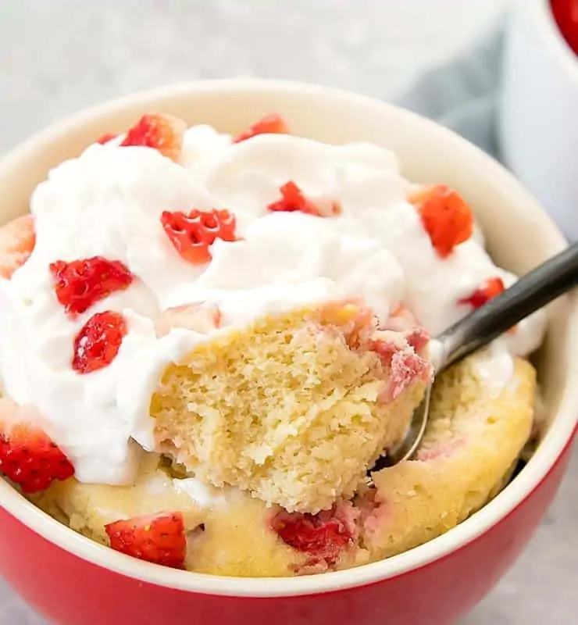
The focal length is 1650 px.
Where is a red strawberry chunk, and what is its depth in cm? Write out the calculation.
Pixel: (315, 533)
Edge pixels: (271, 523), (352, 541)
Span in pixels = √((352 - 271)² + (541 - 523)²) = 83 px
Actual span ≈ 1.6 cm
Distance = focal length × actual span / span in pixels = 1650 × 1.6 / 83 = 31.8 cm
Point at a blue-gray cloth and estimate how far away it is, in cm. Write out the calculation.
Pixel: (462, 92)
Edge pixels: (447, 126), (498, 28)
Span in pixels = √((498 - 447)² + (126 - 28)²) = 110 px
Actual span ≈ 3.0 cm
Distance = focal length × actual span / span in pixels = 1650 × 3.0 / 110 = 45.0 cm
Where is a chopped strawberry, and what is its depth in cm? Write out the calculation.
Pixel: (87, 281)
Edge pixels: (55, 288), (130, 273)
Span in pixels = √((130 - 55)² + (288 - 273)²) = 76 px
Actual span ≈ 1.5 cm
Distance = focal length × actual span / span in pixels = 1650 × 1.5 / 76 = 32.6 cm
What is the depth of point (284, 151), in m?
0.354
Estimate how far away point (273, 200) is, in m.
0.348
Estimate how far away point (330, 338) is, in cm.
30.7
